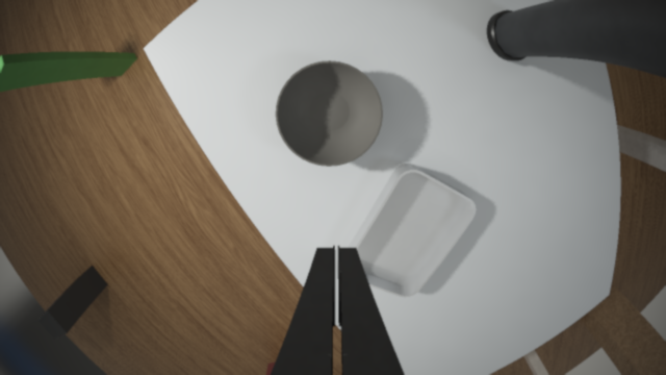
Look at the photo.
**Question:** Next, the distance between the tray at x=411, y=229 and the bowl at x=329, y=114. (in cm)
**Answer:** About 25.3 centimeters.

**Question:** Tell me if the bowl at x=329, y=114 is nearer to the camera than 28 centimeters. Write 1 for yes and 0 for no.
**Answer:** 0

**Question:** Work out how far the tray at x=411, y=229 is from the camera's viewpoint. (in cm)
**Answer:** About 50.1 centimeters.

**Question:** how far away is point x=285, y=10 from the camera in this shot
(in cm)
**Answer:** About 37.1 centimeters.

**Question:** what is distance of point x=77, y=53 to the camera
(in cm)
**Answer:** About 77.1 centimeters.

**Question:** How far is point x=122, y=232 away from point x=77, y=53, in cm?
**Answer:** About 128.7 centimeters.

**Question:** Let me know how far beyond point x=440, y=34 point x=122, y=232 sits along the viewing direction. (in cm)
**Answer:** About 122.3 centimeters.

